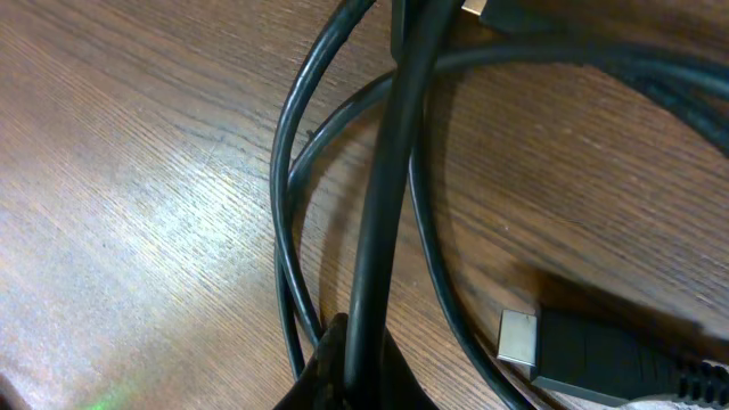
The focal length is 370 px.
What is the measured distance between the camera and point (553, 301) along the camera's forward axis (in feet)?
0.359

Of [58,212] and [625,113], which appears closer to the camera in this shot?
[625,113]

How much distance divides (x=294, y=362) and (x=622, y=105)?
0.473 ft

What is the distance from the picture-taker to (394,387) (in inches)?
2.38

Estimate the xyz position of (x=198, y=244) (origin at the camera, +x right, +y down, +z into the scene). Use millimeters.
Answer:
(-75, 19, 171)

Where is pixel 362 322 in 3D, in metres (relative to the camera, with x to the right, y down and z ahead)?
(0.000, 0.021, 0.066)

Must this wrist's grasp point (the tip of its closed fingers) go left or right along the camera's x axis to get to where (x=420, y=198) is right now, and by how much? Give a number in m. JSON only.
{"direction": "right", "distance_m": 0.019}

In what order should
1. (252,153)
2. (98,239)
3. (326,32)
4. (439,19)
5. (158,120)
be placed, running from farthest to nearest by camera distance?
(98,239)
(158,120)
(252,153)
(326,32)
(439,19)

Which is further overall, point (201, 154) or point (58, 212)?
point (58, 212)

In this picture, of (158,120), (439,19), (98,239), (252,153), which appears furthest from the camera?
(98,239)

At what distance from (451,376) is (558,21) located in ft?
0.376

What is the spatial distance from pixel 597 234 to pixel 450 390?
0.236ft

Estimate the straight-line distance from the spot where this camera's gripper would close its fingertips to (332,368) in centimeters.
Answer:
2.9

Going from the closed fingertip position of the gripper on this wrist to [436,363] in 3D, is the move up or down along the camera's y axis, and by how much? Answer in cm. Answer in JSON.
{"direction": "down", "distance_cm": 2.2}

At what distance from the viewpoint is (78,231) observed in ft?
0.701

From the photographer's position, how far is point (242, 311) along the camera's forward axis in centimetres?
16.7

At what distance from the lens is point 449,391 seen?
13.0 centimetres

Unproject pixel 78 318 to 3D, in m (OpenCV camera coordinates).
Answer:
(-0.180, 0.073, 0.232)

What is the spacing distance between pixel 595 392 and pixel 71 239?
0.868 ft

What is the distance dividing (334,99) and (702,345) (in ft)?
0.417

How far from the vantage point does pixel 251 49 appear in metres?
0.140

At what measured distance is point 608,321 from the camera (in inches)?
4.06

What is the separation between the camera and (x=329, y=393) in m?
0.059

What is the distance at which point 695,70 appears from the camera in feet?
0.264

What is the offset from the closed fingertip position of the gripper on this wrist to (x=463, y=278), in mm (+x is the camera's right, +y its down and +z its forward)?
(33, -10, 26)

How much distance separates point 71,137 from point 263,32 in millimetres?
140

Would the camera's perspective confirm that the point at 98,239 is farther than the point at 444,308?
Yes
